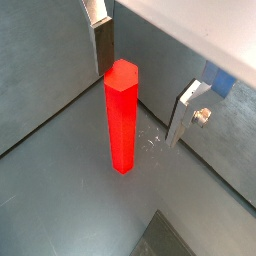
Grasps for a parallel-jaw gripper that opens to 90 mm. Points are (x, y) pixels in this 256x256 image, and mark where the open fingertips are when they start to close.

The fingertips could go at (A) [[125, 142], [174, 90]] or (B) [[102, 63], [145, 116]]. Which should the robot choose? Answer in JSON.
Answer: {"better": "B", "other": "slips"}

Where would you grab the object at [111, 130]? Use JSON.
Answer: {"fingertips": [[88, 89], [146, 88]]}

